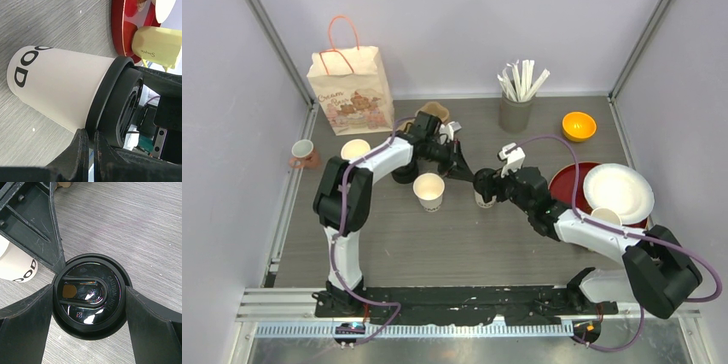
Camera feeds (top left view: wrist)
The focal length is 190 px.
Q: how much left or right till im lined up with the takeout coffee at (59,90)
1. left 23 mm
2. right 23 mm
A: 1. left 23 mm
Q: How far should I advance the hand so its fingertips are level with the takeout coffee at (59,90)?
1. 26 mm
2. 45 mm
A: 1. 26 mm
